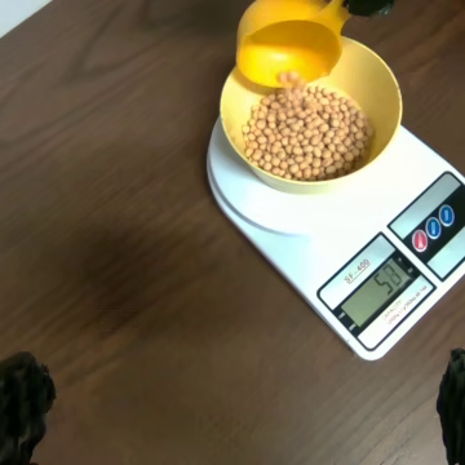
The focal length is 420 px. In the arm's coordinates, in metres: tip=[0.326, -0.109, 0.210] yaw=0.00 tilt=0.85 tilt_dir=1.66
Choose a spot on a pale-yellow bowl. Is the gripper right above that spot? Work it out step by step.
Pale-yellow bowl: at (362, 78)
Spot straight below the gripper: (276, 395)
Offset right in the image ≈ 0.067 m
Offset up in the image ≈ 0.212 m
Image right, in the arm's axes = (cos(yaw), sin(yaw)) = (cos(0.00), sin(0.00)) = (1.000, 0.000)
Image up, in the arm's axes = (-sin(yaw), cos(yaw)) = (0.000, 1.000)
Move = offset right · image right + offset up · image up = 0.067 · (1.000, 0.000) + 0.212 · (0.000, 1.000) = (0.067, 0.212) m
Target = tip + move = (0.326, -0.109) + (0.067, 0.212) = (0.393, 0.103) m
Distance to move = √(0.067² + 0.212²) = 0.222 m
Lined up (within 0.02 m)? 0.222 ≥ 0.02, so no
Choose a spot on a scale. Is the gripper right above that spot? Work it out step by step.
Scale: at (372, 246)
Spot straight below the gripper: (276, 395)
Offset right in the image ≈ 0.072 m
Offset up in the image ≈ 0.101 m
Image right, in the arm's axes = (cos(yaw), sin(yaw)) = (cos(0.00), sin(0.00)) = (1.000, 0.000)
Image up, in the arm's axes = (-sin(yaw), cos(yaw)) = (0.000, 1.000)
Move = offset right · image right + offset up · image up = 0.072 · (1.000, 0.000) + 0.101 · (0.000, 1.000) = (0.072, 0.101) m
Target = tip + move = (0.326, -0.109) + (0.072, 0.101) = (0.398, -0.008) m
Distance to move = √(0.072² + 0.101²) = 0.124 m
Lined up (within 0.02 m)? 0.124 ≥ 0.02, so no
